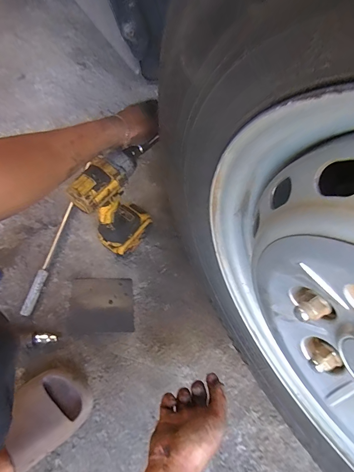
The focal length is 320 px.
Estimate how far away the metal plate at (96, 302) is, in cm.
67.0
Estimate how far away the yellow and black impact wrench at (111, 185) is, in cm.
60.8
